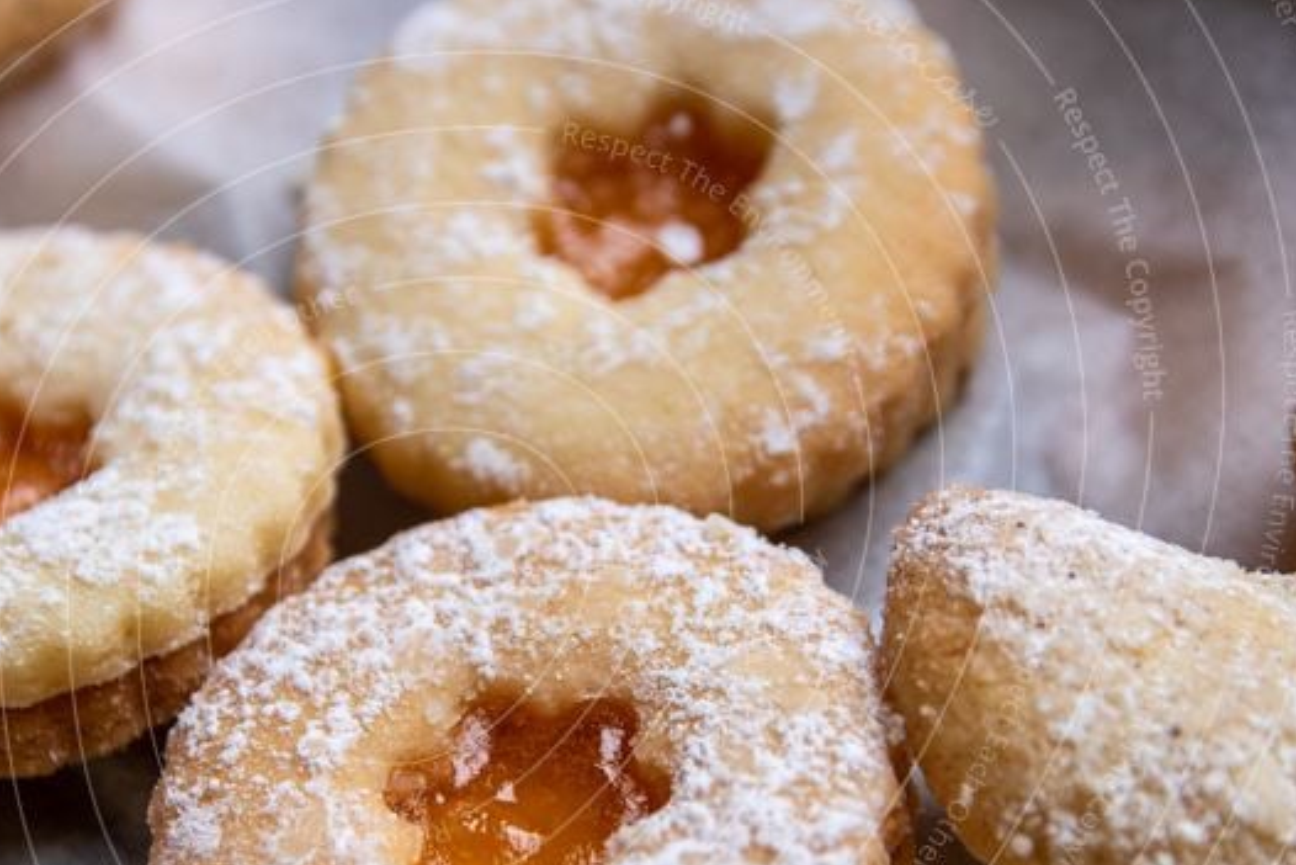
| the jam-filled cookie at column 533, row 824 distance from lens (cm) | 18.8 |
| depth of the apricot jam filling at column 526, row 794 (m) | 0.190 |
